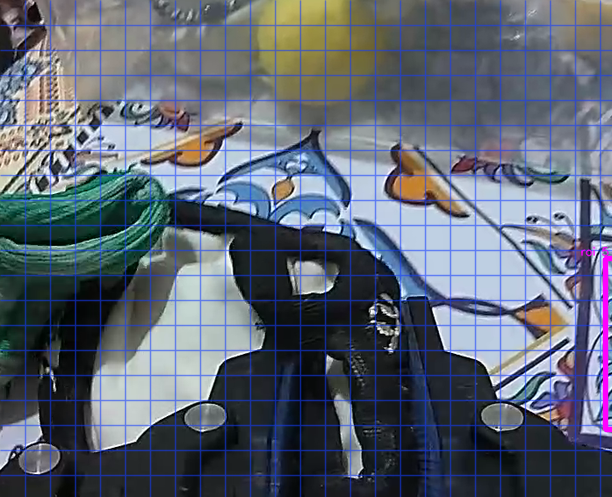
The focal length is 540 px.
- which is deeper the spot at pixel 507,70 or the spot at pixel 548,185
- the spot at pixel 548,185
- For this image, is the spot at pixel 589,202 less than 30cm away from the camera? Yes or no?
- yes
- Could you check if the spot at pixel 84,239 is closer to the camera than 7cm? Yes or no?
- no
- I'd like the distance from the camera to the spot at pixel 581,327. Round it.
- 14cm
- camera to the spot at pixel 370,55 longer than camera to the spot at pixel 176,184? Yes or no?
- no
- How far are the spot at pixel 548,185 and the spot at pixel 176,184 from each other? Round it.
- 14cm
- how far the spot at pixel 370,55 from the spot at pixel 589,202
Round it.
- 9cm
